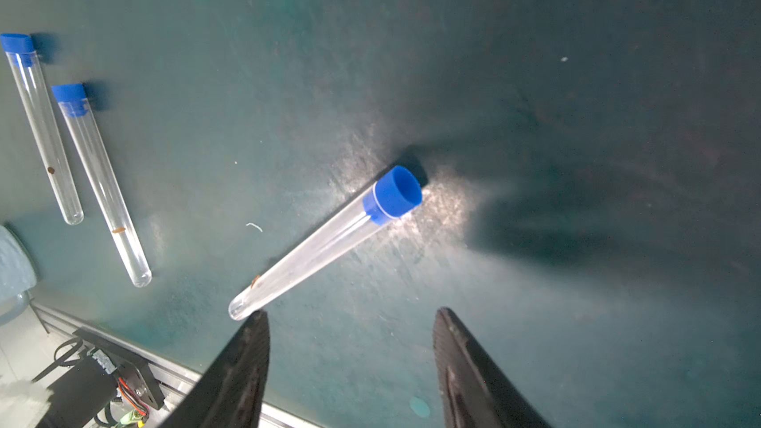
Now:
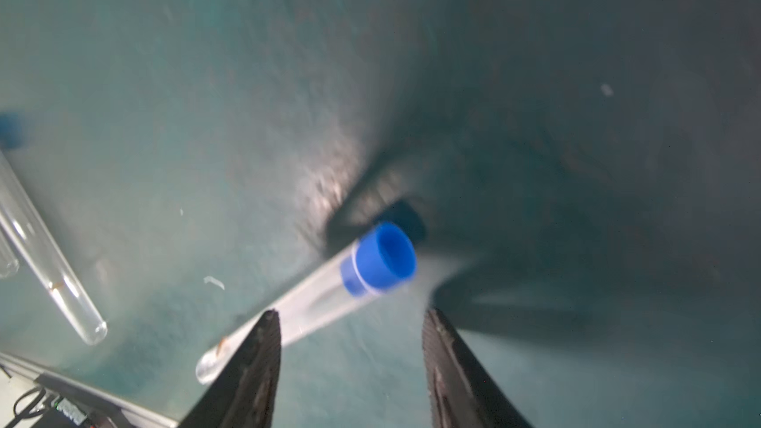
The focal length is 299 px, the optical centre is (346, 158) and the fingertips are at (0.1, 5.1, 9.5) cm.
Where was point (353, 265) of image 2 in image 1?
[373, 197]
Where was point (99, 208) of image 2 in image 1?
[165, 162]
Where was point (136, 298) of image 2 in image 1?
[182, 246]
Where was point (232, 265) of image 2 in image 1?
[271, 211]
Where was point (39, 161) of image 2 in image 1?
[121, 121]
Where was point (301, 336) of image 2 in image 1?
[321, 274]
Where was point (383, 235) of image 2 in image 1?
[397, 175]
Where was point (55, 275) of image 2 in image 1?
[118, 222]
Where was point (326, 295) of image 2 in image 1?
[348, 229]
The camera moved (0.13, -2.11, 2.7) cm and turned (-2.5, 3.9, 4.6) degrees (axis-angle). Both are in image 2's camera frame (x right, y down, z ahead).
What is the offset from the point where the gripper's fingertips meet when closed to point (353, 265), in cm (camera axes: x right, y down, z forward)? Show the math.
Match in image 1: (373, 197)
Lens distortion: small
Without the rotation = (373, 197) rotated by (2.5, -3.9, -4.6) degrees = (355, 182)
Shift in y = 182 - 265 = -83 px
Pixels from centre = 182 - 158 = 24 px
Depth = (focal length × move down - pixels from centre × move ahead) / shift = (299 × (-2.11) - 24 × 2.7) / (-83) = (-630.89 - 64.8) / (-83) = -695.69 / (-83) = 8.4 cm
Right of the camera ≈ 0.2 cm
Down from the camera ≈ 2.8 cm
Offset = (right, down, depth) - fingertips = (0.2, 2.8, 8.4) - (0.1, 5.1, 9.5) = (0.1, -2.3, -1.1) cm
Between the fingers? no
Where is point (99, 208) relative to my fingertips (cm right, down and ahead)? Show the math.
Match in image 1: (165, 162)
Lens distortion: small
Without the rotation = (165, 162) rotated by (2.5, -3.9, -4.6) degrees = (137, 165)
Shift in y = 165 - 208 = -43 px
Pixels from centre = 165 - 158 = 7 px
Depth = (focal length × move down - pixels from centre × move ahead) / shift = (299 × (-2.11) - 7 × 2.7) / (-43) = (-630.89 - 18.9) / (-43) = -649.79 / (-43) = 15.1 cm
Right of the camera ≈ -12.6 cm
Down from the camera ≈ 2.4 cm
Offset = (right, down, depth) - fingertips = (-12.6, 2.4, 15.1) - (0.1, 5.1, 9.5) = (-12.7, -2.7, 5.6) cm
Between the fingers? no
